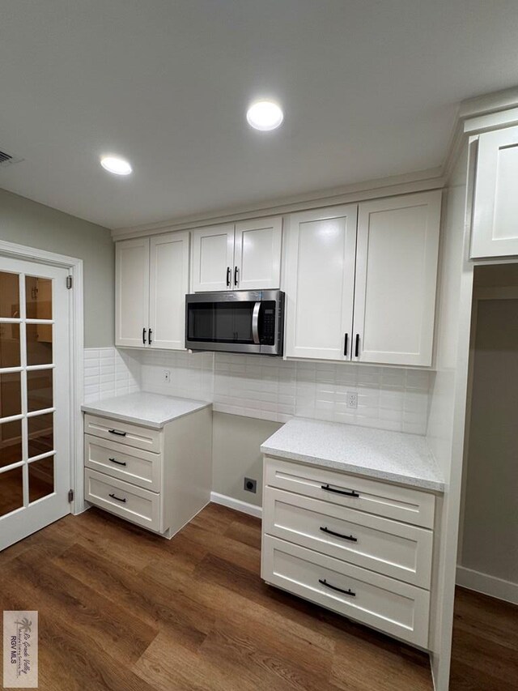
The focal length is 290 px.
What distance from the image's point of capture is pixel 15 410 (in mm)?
2035

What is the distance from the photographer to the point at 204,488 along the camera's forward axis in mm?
2545

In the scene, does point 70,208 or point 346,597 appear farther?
point 70,208

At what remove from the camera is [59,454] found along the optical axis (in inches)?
91.0

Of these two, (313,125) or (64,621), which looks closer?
(313,125)

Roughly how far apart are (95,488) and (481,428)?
2869mm

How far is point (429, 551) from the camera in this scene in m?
1.33

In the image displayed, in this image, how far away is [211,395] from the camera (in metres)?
2.58

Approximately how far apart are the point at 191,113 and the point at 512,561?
9.54 feet

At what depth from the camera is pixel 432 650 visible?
1331 mm

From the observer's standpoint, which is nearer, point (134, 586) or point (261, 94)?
point (261, 94)

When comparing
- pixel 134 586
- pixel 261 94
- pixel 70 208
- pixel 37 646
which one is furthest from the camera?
pixel 70 208

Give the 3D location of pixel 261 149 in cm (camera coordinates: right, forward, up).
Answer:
(1, 140, 95)

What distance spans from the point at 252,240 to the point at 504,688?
2.65m

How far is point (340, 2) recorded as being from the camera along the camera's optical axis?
77cm

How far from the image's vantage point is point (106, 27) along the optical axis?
2.79 feet

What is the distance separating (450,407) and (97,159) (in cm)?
210

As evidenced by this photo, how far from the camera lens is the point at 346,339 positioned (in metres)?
1.77

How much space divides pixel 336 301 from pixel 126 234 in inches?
76.8

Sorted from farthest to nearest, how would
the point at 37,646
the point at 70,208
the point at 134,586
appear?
the point at 70,208 → the point at 134,586 → the point at 37,646

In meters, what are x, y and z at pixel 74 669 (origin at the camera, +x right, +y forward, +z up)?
(-0.85, 1.32, -1.48)

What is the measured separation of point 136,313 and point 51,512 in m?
1.71

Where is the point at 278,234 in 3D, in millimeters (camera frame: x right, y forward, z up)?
(128, 1939, 747)
